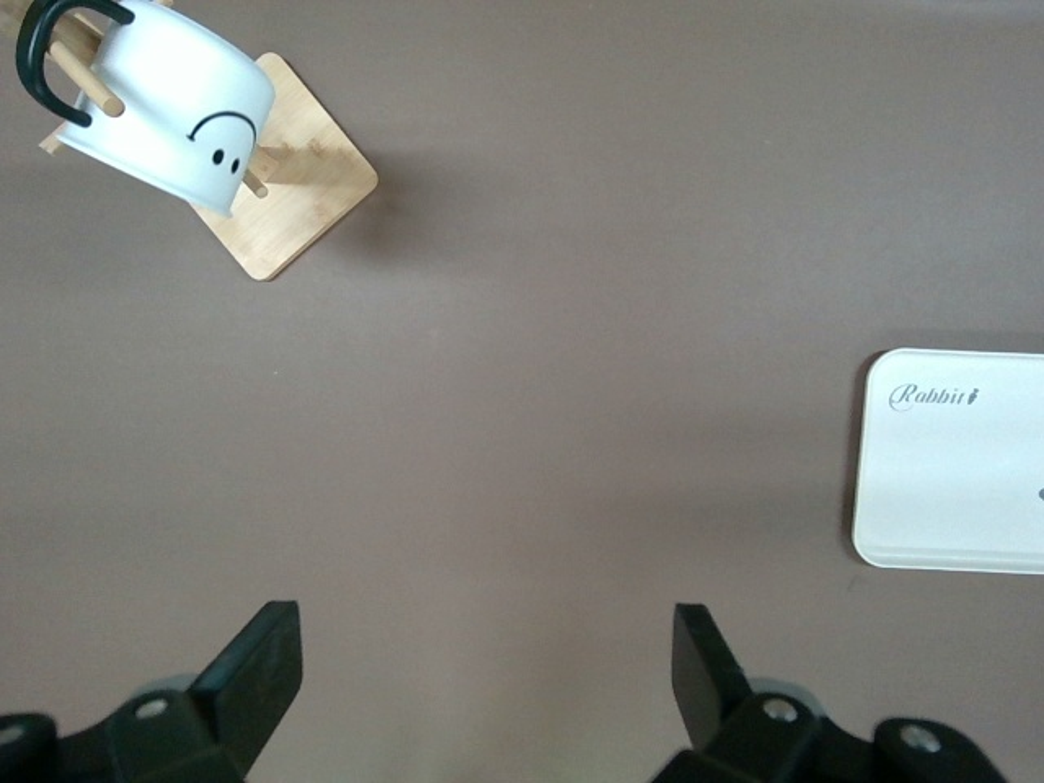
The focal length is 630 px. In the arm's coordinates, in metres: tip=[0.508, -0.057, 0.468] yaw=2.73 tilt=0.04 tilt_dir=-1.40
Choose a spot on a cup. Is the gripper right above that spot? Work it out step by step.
Cup: at (172, 98)
Spot straight below the gripper: (527, 432)
Gap right in the picture ≈ -0.180 m
Gap up in the picture ≈ 0.215 m
Picture right, in the arm's axes = (cos(yaw), sin(yaw)) = (cos(2.73), sin(2.73)) = (-0.916, 0.400)
Picture up, in the arm's axes = (-sin(yaw), cos(yaw)) = (-0.400, -0.916)
Move = gap right · picture right + gap up · picture up = -0.180 · (-0.916, 0.400) + 0.215 · (-0.400, -0.916) = (0.079, -0.269) m
New position = tip + move = (0.508, -0.057) + (0.079, -0.269) = (0.587, -0.326) m
Length of the move = √(0.079² + (-0.269)²) = 0.280 m
Lined up (within 0.02 m)? 0.280 ≥ 0.02, so no
